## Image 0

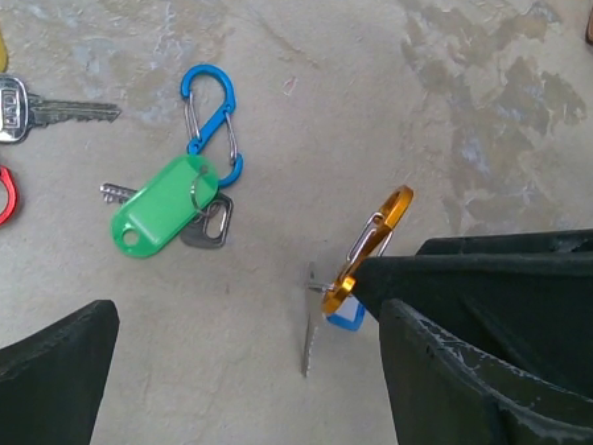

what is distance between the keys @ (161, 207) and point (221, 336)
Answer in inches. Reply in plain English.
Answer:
The straight-line distance between the keys @ (161, 207) and point (221, 336) is 2.3 inches.
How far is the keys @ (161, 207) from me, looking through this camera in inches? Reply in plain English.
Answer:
As far as I can tell, the keys @ (161, 207) are 7.8 inches from the camera.
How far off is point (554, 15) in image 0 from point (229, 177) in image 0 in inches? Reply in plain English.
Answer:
The 3D distance between point (229, 177) in image 0 and point (554, 15) in image 0 comes to 8.8 inches.
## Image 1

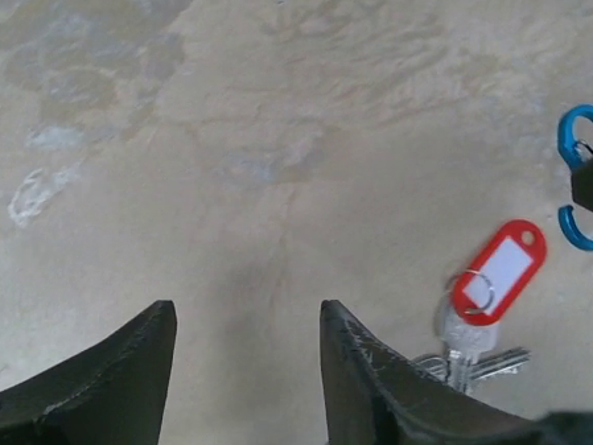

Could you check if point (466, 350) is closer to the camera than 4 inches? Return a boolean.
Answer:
false
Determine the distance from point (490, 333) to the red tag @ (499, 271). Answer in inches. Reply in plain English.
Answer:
The vector from point (490, 333) to the red tag @ (499, 271) has a length of 1.0 inches.
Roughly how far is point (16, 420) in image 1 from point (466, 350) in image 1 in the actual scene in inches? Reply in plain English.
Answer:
The distance of point (16, 420) in image 1 from point (466, 350) in image 1 is about 6.8 inches.
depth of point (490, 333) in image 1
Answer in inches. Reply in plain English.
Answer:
The distance from the camera to point (490, 333) in image 1 is 8.0 inches.
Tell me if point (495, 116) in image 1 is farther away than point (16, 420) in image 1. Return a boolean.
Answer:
true
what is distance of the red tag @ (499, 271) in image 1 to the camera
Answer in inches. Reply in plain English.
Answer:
Along the camera's viewing axis, the red tag @ (499, 271) in image 1 is 8.0 inches out.
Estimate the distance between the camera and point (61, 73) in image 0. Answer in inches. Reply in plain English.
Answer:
The image puts point (61, 73) in image 0 at a depth of 7.7 inches.
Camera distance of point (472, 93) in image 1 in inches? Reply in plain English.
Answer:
The z-distance from the camera to point (472, 93) in image 1 is 8.4 inches.
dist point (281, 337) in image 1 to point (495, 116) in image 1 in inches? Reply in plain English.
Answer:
A straight line from point (281, 337) in image 1 to point (495, 116) in image 1 would be 4.9 inches long.
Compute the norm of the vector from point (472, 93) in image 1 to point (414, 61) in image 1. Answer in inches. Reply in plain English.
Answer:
Measured in 3D, the distance from point (472, 93) in image 1 to point (414, 61) in image 1 is 1.1 inches.
